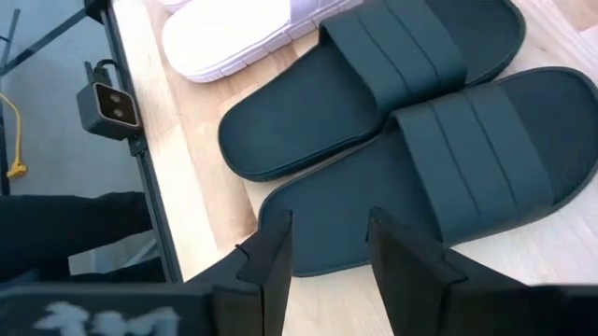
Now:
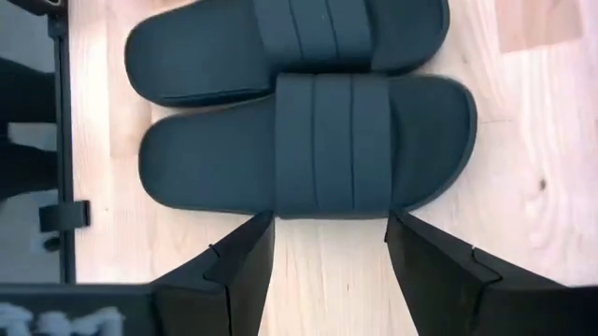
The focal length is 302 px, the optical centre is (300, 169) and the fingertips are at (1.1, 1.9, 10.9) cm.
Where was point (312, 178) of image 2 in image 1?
[469, 195]
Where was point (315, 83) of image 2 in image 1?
[434, 108]
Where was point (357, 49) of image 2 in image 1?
[454, 69]
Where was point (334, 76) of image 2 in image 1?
[446, 97]
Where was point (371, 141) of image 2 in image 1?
[512, 142]
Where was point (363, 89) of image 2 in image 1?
[482, 99]
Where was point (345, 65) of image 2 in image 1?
[444, 88]
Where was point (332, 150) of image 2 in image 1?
[477, 162]
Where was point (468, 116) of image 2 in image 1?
[589, 91]
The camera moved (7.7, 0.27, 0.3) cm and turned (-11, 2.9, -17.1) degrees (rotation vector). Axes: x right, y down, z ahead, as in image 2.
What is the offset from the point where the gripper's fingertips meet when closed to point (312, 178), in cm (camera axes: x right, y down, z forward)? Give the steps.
Same point in image 1: (469, 195)
Lens distortion: small
With the camera's turn undone = (469, 195) rotated by (11, -2.9, 17.1) degrees = (442, 182)
Parallax in x = 442 - 312 = 130 px
Pixels from centre = 442 - 300 = 142 px
Depth = (focal length * move right - pixels from centre * move ahead) / parallax = (302 * 7.7 - 142 * 0.3) / 130 = (2325.4 - 42.6) / 130 = 2282.8 / 130 = 17.6 cm
Right of the camera = (x - centre x) * depth / focal length = (312 - 300) * 17.6 / 302 = 0.7 cm
Down from the camera = (y - centre y) * depth / focal length = (178 - 169) * 17.6 / 302 = 0.5 cm
From the fingertips = (right, down, depth) - fingertips = (0.7, 0.5, 17.6) - (1.1, 1.9, 10.9) = (-0.4, -1.4, 6.7) cm
Between the fingers? no
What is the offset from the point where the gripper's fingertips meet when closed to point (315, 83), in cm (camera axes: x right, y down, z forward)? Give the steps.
Same point in image 1: (434, 108)
Lens distortion: small
With the camera's turn undone = (434, 108) rotated by (11, -2.9, 17.1) degrees = (443, 90)
Parallax in x = 443 - 315 = 128 px
Pixels from centre = 443 - 300 = 143 px
Depth = (focal length * move right - pixels from centre * move ahead) / parallax = (302 * 7.7 - 143 * 0.3) / 128 = (2325.4 - 42.9) / 128 = 2282.5 / 128 = 17.8 cm
Right of the camera = (x - centre x) * depth / focal length = (315 - 300) * 17.8 / 302 = 0.9 cm
Down from the camera = (y - centre y) * depth / focal length = (83 - 169) * 17.8 / 302 = -5.1 cm
From the fingertips = (right, down, depth) - fingertips = (0.9, -5.1, 17.8) - (1.1, 1.9, 10.9) = (-0.2, -7.0, 6.9) cm
Between the fingers? no
